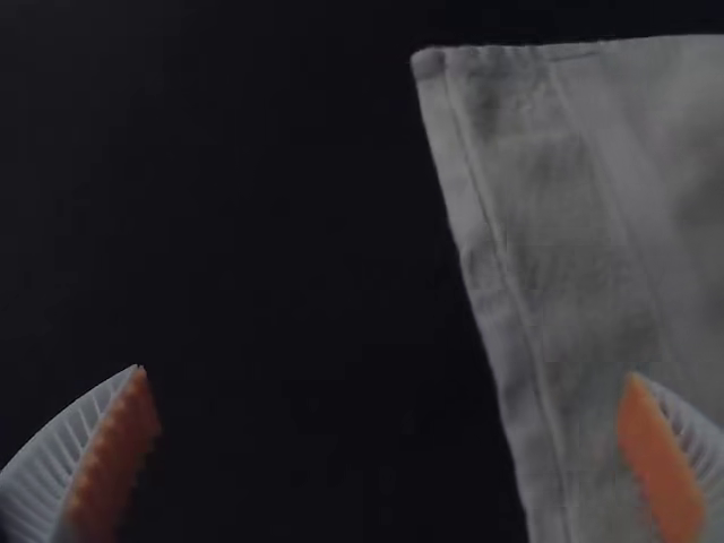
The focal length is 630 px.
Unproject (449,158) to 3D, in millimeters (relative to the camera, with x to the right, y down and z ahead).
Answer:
(23, -48, 238)

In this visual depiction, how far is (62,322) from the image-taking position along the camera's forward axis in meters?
0.227

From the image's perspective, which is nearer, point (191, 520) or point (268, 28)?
point (191, 520)

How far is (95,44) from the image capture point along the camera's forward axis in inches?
11.20

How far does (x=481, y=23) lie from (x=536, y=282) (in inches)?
5.50

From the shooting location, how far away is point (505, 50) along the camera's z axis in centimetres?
25.7

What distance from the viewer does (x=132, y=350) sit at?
0.224 m

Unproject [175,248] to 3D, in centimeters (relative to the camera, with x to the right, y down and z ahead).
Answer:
(-8.6, -1.4, 23.9)

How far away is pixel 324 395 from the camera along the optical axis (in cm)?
21.8

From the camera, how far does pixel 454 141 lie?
0.240 metres

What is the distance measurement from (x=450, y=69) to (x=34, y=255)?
0.202 metres

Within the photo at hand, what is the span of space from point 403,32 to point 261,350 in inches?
6.49

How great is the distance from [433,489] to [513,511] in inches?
1.15

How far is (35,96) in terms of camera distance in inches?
10.73

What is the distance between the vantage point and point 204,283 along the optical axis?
0.766 feet

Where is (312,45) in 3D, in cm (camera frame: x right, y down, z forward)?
(-3.7, -11.3, 27.8)

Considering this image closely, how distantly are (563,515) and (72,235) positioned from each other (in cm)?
22.7

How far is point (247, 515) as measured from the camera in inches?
7.89

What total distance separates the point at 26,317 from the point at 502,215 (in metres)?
0.204

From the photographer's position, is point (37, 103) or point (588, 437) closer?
point (588, 437)
